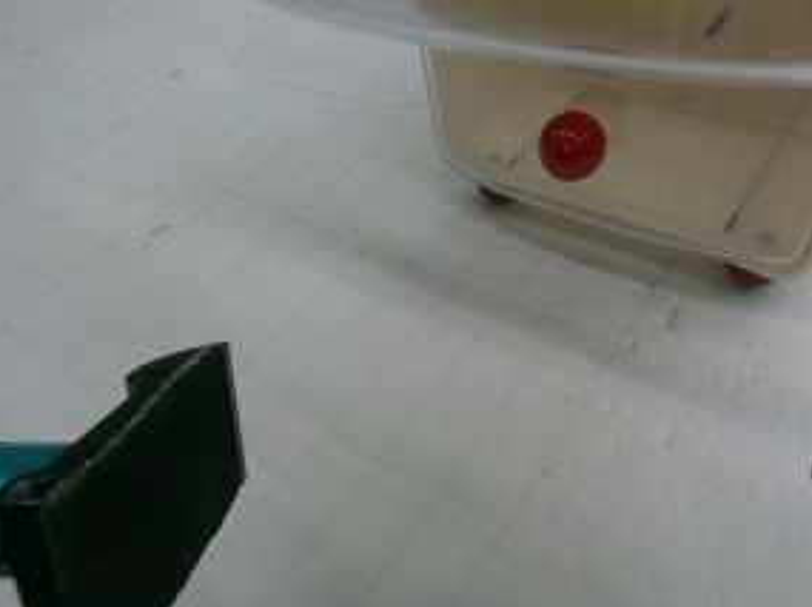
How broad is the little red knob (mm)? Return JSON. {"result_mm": 16}
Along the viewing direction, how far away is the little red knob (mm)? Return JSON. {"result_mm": 154}
